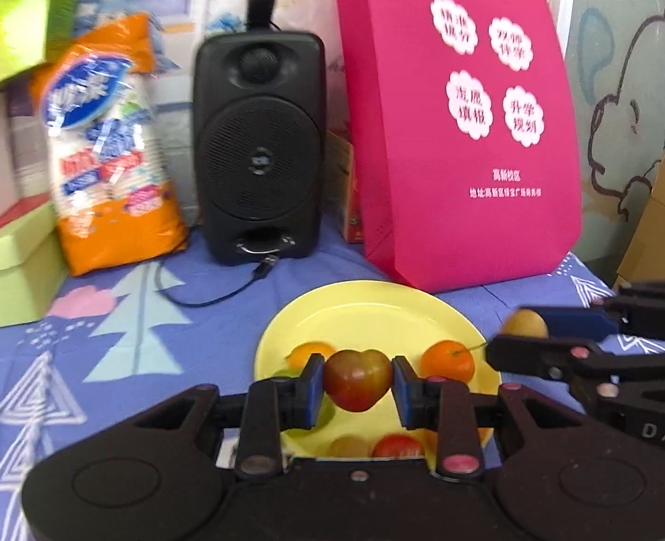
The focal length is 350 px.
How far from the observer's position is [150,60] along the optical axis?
0.296 meters

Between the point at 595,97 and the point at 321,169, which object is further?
the point at 595,97

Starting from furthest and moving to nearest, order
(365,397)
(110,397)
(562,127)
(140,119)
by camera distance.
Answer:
1. (562,127)
2. (140,119)
3. (110,397)
4. (365,397)

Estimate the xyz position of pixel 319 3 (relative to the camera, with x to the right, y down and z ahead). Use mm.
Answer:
(-23, -324, 331)

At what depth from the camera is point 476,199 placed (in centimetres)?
31.6

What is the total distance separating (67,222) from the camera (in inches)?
11.17

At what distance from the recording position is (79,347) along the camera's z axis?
244 millimetres

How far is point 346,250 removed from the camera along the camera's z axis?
1.263 ft

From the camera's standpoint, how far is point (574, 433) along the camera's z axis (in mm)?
56

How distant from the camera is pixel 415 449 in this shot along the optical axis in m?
0.184

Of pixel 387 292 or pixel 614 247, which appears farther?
pixel 614 247

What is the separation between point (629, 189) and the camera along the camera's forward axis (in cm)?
76.0

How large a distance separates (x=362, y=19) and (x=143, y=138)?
24.4 cm

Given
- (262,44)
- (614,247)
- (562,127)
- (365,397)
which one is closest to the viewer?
(365,397)

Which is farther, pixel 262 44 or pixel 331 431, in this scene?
pixel 262 44

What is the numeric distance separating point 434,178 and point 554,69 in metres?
0.273

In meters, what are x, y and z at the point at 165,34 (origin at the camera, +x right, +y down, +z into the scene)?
(-0.197, -0.271, 0.298)

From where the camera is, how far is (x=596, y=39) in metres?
0.436

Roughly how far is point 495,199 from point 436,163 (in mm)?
84

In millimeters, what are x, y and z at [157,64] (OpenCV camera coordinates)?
(-207, -238, 316)

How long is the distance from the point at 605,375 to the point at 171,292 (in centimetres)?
33.7
